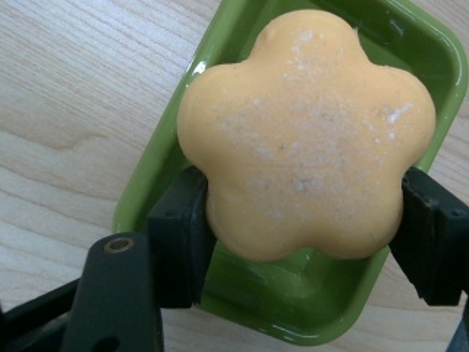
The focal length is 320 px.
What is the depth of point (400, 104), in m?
0.072
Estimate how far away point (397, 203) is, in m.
0.078
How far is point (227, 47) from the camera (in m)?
0.105
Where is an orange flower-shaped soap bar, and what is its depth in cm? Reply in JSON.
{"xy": [308, 132], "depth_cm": 6.9}
